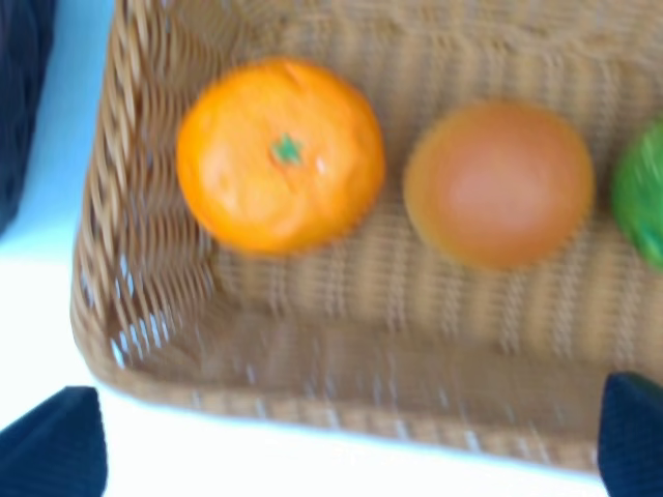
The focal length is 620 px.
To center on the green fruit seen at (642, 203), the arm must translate right.
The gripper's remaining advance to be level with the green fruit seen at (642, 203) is 11.0 centimeters.
